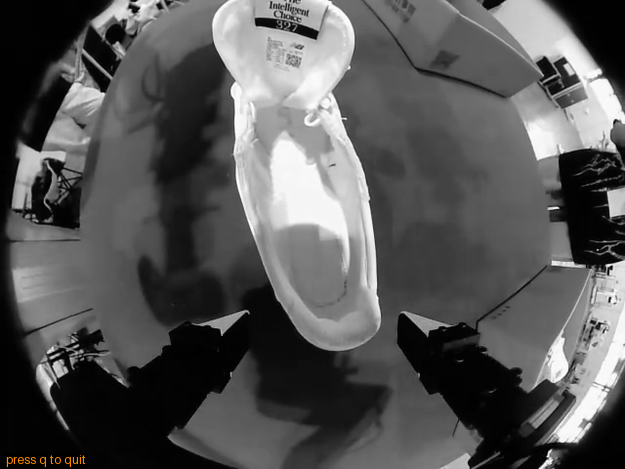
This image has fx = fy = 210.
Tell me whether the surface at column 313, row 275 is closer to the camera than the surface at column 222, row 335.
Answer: no
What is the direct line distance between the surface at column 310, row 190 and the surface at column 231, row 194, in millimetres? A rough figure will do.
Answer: It's about 86 mm.
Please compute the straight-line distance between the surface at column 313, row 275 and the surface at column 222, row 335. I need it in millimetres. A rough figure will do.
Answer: Roughly 134 mm in a straight line.
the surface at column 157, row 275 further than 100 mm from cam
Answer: yes
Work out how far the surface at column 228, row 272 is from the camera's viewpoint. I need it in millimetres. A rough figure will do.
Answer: Close to 199 mm.
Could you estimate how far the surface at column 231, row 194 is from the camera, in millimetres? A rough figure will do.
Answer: That's 199 mm.
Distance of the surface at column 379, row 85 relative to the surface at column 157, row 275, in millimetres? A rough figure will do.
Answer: Best guess: 380 mm.
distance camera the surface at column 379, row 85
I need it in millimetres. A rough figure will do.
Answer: About 215 mm from the camera.
